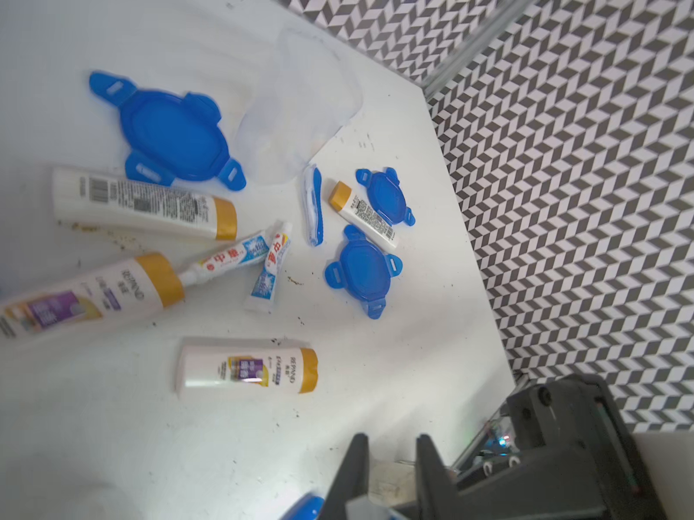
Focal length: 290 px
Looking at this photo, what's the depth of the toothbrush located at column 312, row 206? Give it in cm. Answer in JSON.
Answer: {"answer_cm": 39.3}
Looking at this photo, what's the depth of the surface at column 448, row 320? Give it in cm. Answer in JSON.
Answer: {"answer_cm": 52.7}
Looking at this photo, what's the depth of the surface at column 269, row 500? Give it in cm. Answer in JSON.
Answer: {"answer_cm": 26.1}
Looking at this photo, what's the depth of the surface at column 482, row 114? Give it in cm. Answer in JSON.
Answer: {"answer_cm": 68.3}
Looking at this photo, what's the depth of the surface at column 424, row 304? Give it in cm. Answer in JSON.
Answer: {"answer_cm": 49.5}
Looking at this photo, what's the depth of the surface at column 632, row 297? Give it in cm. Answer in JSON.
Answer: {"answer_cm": 48.5}
